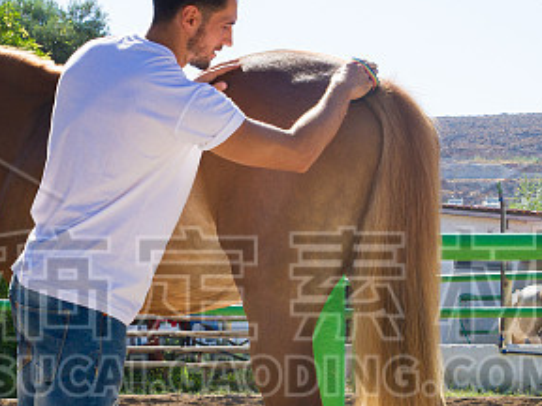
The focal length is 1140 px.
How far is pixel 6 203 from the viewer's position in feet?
13.9

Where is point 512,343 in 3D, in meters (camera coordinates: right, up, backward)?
(3.65, -2.12, -17.18)

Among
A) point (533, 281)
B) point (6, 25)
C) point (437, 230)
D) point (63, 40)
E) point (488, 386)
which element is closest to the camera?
point (437, 230)

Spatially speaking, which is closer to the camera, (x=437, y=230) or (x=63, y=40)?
(x=437, y=230)

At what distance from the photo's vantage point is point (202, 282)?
3.97m

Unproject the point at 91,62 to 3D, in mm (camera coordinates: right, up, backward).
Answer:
(-495, 383, -3200)

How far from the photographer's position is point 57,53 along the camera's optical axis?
55.9m

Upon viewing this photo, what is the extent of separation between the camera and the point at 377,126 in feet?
12.5

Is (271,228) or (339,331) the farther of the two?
(339,331)

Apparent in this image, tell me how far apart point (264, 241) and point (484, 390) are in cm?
1059

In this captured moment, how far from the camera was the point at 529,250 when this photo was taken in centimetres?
523

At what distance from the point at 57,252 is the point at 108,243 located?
5.8 inches

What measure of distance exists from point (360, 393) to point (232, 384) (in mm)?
10617

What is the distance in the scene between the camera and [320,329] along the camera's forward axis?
5507 mm

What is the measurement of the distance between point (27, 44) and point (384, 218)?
31.5 meters

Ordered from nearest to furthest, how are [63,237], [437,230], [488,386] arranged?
[63,237]
[437,230]
[488,386]

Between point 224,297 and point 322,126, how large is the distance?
996 millimetres

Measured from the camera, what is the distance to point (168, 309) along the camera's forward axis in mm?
4171

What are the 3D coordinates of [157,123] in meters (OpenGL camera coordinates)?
(-0.31, 0.21, -3.13)

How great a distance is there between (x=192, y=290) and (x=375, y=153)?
0.81m

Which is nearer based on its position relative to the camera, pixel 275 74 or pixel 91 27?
pixel 275 74

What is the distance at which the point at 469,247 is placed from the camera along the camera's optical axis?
5.15 m

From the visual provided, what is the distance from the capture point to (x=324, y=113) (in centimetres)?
339
